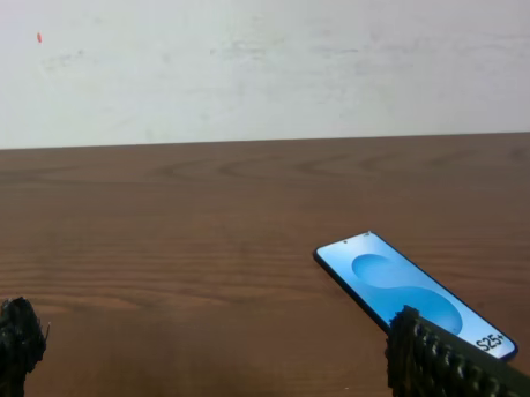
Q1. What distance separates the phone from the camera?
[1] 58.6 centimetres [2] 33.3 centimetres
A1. [2] 33.3 centimetres

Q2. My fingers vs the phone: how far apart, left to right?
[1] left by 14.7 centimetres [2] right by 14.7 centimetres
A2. [2] right by 14.7 centimetres

